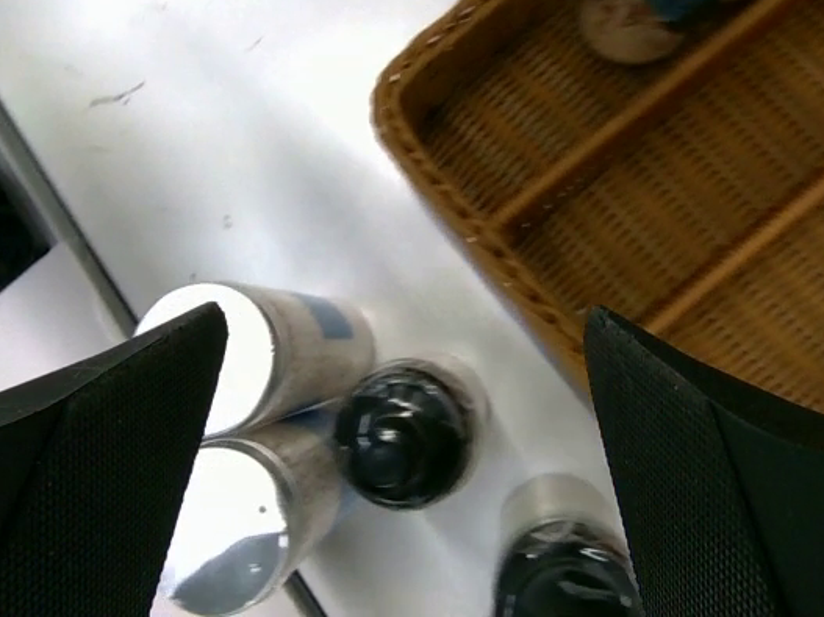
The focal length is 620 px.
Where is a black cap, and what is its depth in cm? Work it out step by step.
Pixel: (404, 438)
Endpoints: (358, 386), (447, 492)
Span in the image = √((447 - 358)² + (492 - 386)²) = 138 px
Physical span ≈ 5.4 cm
Depth = focal length · physical span / span in the image = 620 · 5.4 / 138 = 24.3 cm
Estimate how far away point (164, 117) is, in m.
0.41
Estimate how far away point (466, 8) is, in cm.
32.2
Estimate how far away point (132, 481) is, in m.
0.10
